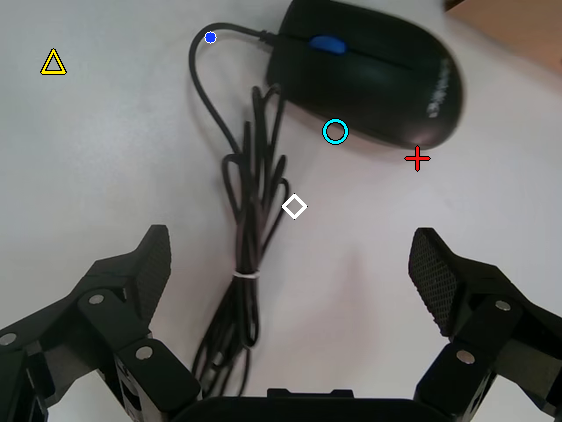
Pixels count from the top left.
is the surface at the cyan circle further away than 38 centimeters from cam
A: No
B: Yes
A
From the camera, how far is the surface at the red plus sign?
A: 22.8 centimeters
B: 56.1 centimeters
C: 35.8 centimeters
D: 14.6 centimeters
A
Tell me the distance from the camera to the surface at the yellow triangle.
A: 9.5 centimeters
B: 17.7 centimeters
B
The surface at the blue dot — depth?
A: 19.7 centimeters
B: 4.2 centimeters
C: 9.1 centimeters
A
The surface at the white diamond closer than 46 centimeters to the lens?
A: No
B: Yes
B
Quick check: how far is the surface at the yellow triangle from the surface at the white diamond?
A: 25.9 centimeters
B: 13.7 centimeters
B
